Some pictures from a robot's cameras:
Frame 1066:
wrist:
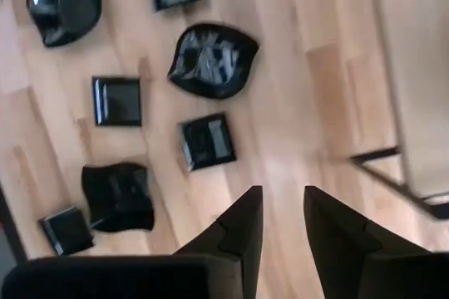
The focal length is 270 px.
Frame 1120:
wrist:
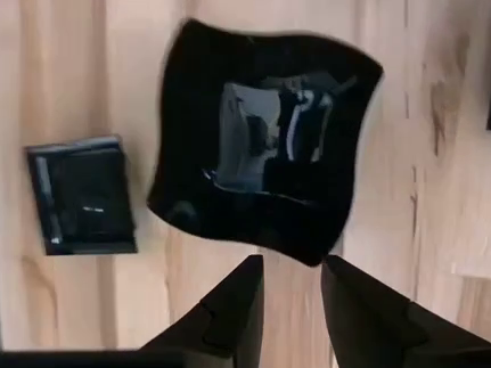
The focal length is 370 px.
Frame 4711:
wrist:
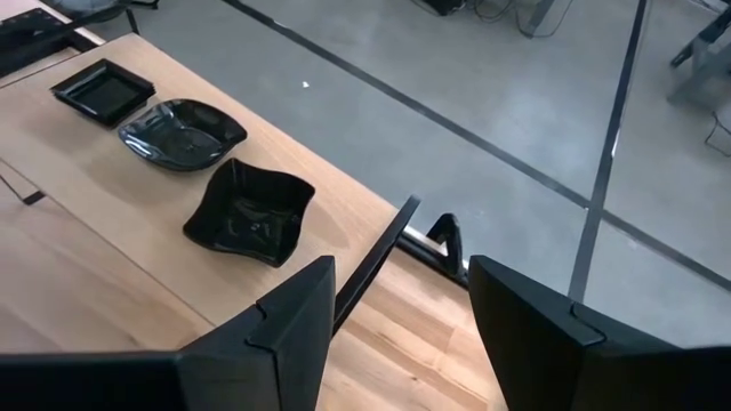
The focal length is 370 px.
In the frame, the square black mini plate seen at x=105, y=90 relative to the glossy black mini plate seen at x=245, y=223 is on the left.
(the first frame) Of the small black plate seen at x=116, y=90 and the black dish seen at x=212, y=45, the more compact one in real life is the small black plate.
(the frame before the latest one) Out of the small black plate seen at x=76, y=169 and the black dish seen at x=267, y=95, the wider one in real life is the black dish.
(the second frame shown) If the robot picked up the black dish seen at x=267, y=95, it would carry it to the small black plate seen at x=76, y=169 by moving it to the left in the frame.
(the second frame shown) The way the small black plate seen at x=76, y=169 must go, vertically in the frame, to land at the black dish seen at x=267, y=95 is up.
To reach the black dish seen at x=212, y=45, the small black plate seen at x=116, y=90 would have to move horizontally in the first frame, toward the right.
